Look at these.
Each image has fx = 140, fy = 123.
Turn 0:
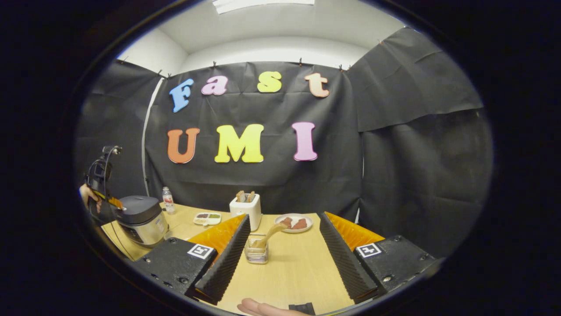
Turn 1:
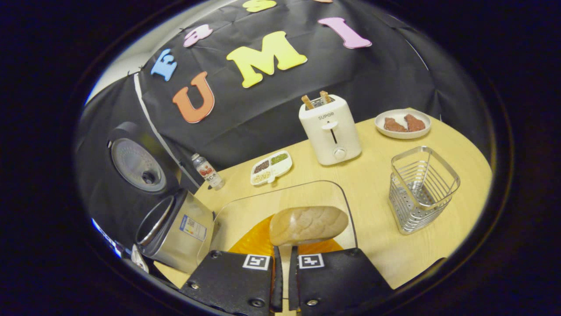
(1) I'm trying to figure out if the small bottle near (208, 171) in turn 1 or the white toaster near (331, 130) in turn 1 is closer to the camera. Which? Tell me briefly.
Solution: The white toaster is nearer the lens.
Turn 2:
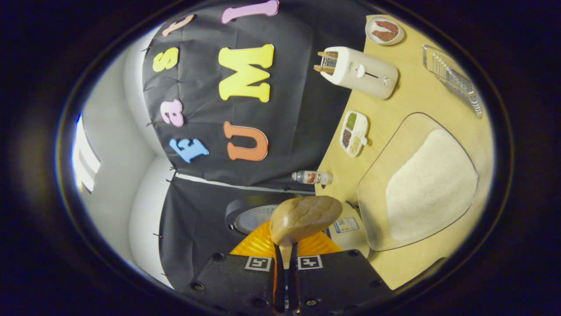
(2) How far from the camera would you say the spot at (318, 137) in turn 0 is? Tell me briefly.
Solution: The camera is 97.0cm from the spot at (318, 137) in turn 0.
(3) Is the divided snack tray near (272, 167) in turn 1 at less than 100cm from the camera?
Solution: yep
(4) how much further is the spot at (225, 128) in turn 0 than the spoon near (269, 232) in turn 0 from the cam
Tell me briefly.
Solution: Close to 57.6cm.
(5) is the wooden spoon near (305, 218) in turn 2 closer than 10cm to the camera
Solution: yep
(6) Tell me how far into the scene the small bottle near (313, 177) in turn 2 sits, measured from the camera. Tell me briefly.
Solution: 60.0cm, roughly.
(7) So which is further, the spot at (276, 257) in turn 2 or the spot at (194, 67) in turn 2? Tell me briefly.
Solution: The spot at (194, 67) in turn 2, it's more distant.
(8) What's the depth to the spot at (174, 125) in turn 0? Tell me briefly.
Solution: Its depth is about 86.6cm.
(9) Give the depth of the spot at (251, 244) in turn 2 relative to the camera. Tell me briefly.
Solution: The spot at (251, 244) in turn 2 sits about 8.6cm away.
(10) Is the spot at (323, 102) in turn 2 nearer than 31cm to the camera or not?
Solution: nope
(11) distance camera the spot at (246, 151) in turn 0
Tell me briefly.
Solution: Estimated at 96.1cm.
